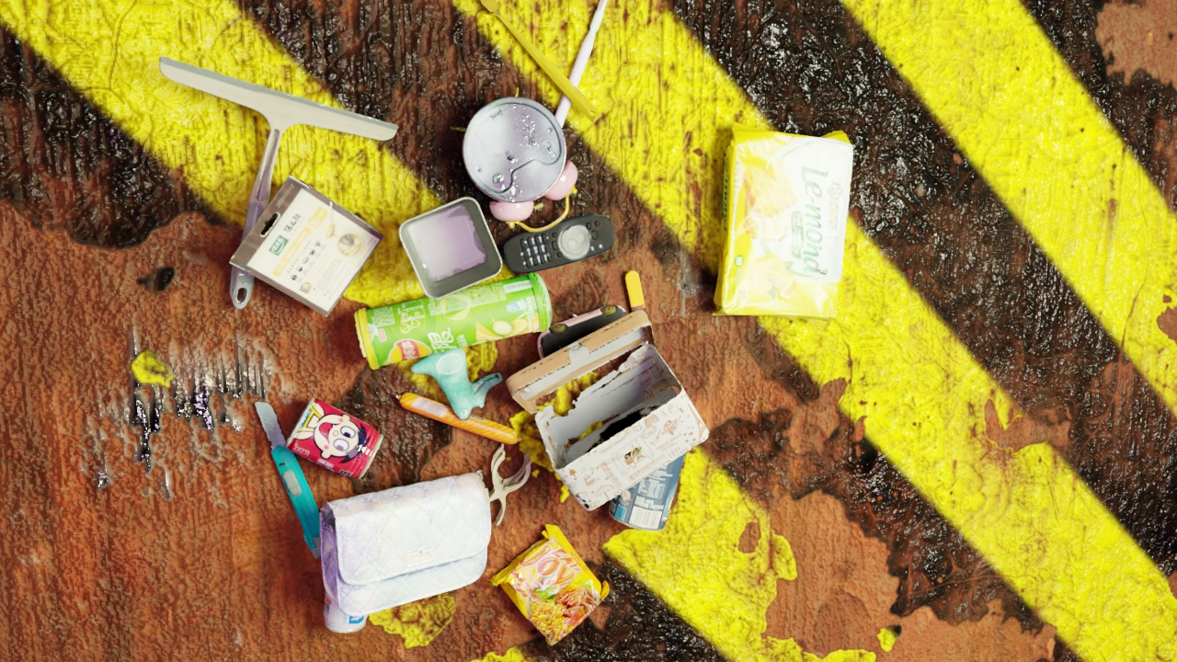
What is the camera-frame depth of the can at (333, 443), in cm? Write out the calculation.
Edge pixels: (298, 420), (373, 459)
Actual span parallel to the image plane ≈ 9.8 cm
Span in pixels = √((373 − 298)² + (459 − 420)²) = 85 px
Focal length ≈ 840 px
Depth = focal length × actual span ÷ span in pixels = 840 × 9.8 ÷ 85 = 96.8 cm
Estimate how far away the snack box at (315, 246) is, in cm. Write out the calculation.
Edge pixels: (257, 218), (353, 279)
Actual span parallel to the image plane ≈ 12.5 cm
Span in pixels = √((353 − 257)² + (279 − 218)²) = 114 px
Depth = focal length × actual span ÷ span in pixels = 840 × 12.5 ÷ 114 = 92.1 cm
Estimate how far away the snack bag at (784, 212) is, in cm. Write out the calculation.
Edge pixels: (791, 133), (776, 315)
Actual span parallel to the image plane ≈ 22.6 cm
Span in pixels = √((791 − 776)² + (315 − 133)²) = 183 px
Depth = focal length × actual span ÷ span in pixels = 840 × 22.6 ÷ 183 = 103.7 cm
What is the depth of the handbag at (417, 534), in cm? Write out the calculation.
Edge pixels: (322, 564), (492, 527)
Actual span parallel to the image plane ≈ 20.2 cm
Span in pixels = √((492 − 322)² + (564 − 527)²) = 174 px
Depth = focal length × actual span ÷ span in pixels = 840 × 20.2 ÷ 174 = 97.5 cm
